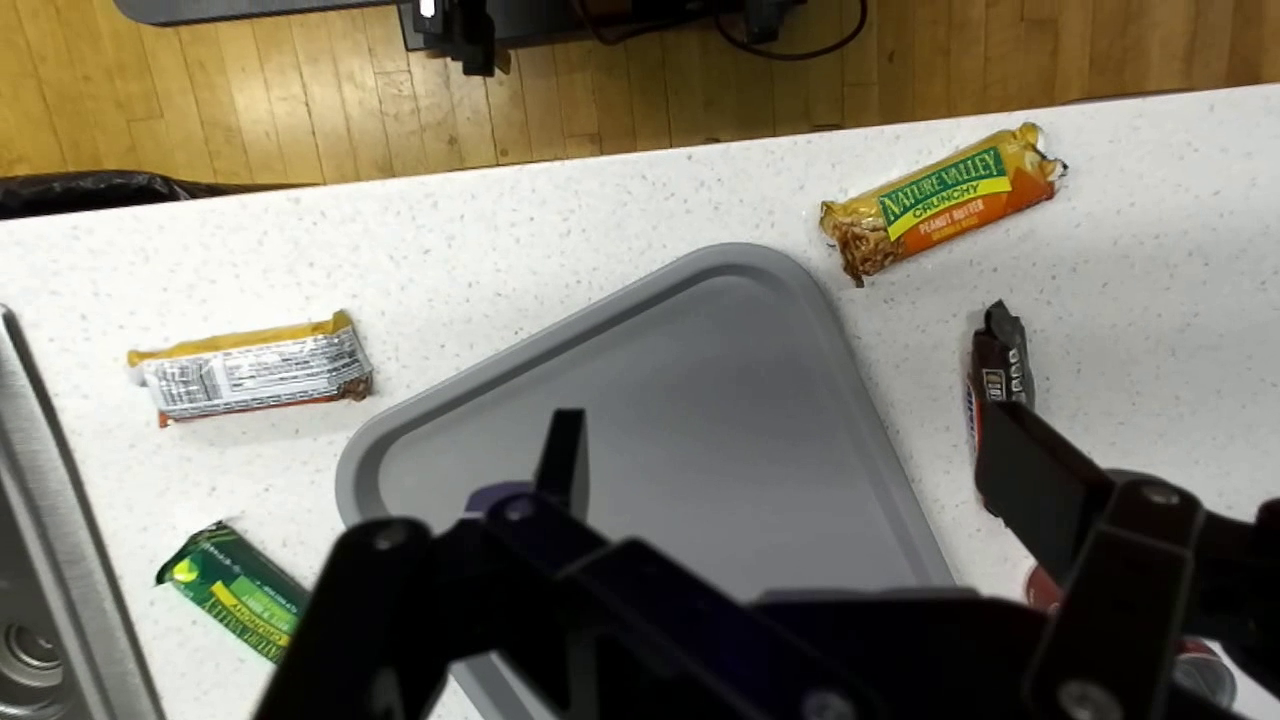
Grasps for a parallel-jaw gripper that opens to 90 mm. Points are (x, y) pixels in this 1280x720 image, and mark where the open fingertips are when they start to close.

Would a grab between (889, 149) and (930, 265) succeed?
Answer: Yes

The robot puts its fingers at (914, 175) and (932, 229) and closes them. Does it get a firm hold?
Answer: No

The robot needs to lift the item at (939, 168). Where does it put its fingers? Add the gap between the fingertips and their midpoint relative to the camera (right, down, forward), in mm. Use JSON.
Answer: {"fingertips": [[914, 145], [952, 250]], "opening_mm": 62, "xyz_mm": [155, -83, 396]}

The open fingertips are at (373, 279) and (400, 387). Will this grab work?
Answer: No

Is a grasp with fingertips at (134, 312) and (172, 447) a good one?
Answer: No

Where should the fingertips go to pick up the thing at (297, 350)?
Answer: [[232, 313], [269, 419]]

